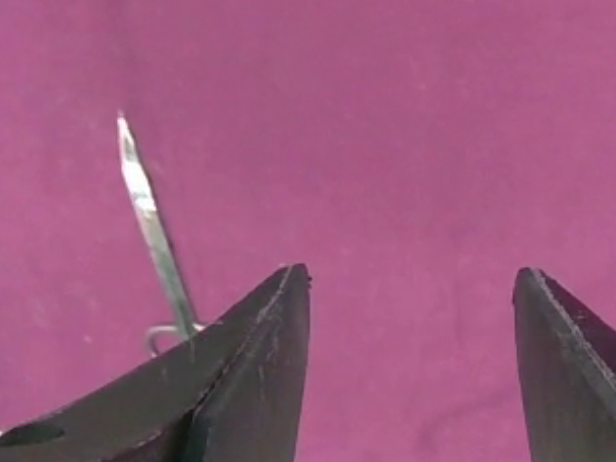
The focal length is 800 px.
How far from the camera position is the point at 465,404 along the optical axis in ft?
1.20

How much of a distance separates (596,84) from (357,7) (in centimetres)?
9.2

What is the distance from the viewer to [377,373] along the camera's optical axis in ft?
1.22

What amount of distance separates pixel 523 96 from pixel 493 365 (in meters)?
0.13

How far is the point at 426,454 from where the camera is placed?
387 millimetres

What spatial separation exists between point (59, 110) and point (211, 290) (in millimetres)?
104

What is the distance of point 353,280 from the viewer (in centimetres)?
35.1

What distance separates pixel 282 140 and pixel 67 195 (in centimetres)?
11.2

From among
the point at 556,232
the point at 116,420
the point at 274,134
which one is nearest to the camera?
the point at 116,420

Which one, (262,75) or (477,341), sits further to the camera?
(477,341)

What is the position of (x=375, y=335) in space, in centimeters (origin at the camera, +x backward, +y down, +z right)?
(-36.2, 4.7, 3.1)

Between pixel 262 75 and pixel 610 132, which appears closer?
pixel 610 132

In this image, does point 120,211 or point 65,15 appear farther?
point 120,211

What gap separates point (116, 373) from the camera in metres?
0.43

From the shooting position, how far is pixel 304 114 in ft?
1.05

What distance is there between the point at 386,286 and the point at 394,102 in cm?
8.5

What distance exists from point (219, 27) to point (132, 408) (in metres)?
0.25

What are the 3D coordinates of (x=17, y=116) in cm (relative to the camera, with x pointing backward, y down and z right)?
(-36.7, -5.1, -12.6)

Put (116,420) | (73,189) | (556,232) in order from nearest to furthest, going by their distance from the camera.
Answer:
(116,420) < (556,232) < (73,189)

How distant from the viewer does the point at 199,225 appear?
0.36 m

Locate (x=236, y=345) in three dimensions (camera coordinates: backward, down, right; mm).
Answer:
(-104, 14, -9)

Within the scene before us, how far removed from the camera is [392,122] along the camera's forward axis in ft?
1.01

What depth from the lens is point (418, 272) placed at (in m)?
0.34
